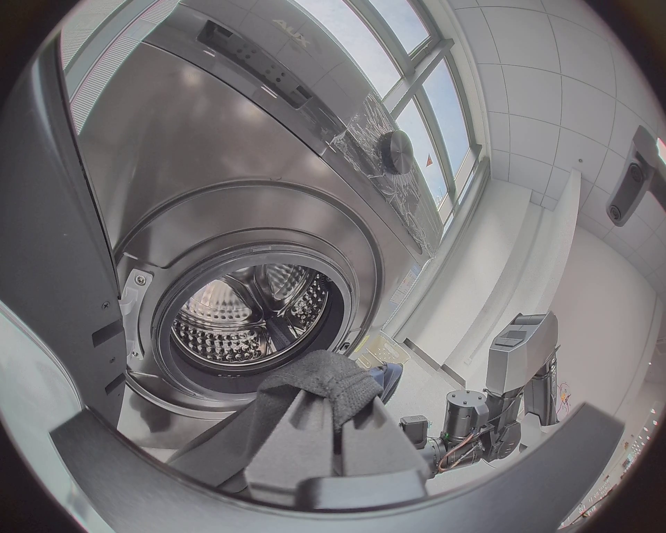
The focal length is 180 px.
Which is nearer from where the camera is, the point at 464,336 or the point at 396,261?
the point at 396,261

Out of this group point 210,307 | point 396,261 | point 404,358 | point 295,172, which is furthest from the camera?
point 404,358

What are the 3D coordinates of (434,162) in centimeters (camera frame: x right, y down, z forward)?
(102.6, -104.2, 151.7)

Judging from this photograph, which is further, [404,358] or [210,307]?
[404,358]

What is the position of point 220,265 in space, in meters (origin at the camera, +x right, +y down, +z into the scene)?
(-0.113, 0.000, 0.164)

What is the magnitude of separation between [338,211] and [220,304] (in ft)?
1.543

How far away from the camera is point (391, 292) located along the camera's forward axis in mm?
381

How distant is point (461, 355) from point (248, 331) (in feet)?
8.904

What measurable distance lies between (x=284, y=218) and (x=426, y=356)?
2563 millimetres

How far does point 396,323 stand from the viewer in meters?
1.999

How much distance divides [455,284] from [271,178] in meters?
2.472

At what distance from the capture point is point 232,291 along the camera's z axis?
49.1 cm

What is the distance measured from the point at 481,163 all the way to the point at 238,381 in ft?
10.394

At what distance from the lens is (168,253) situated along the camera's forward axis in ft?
0.441

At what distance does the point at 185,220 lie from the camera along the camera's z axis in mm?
132

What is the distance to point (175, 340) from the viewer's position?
0.222 meters

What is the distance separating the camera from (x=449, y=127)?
134.2 cm

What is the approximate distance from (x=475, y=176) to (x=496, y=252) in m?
1.032

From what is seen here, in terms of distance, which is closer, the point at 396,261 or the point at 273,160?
the point at 273,160

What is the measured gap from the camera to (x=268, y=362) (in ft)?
1.221

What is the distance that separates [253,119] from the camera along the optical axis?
0.388 feet

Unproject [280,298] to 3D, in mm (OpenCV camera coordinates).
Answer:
(-184, 116, 617)

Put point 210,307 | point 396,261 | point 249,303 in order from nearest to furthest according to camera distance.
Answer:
point 396,261, point 210,307, point 249,303
